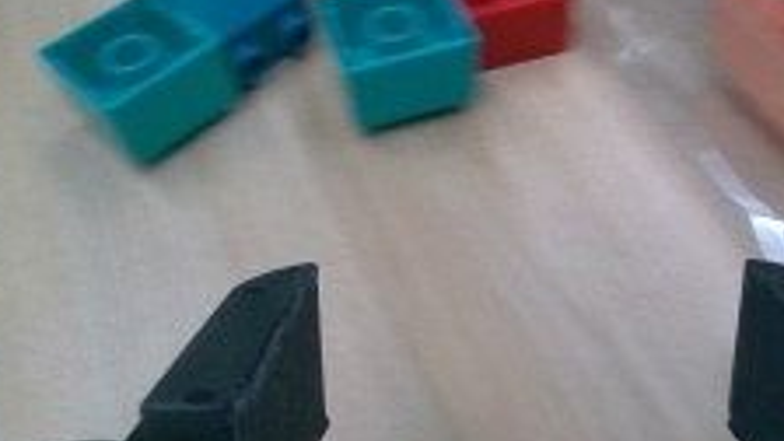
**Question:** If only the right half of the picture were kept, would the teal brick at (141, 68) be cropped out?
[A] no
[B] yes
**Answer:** B

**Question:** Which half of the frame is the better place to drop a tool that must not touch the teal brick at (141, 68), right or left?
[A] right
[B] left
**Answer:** A

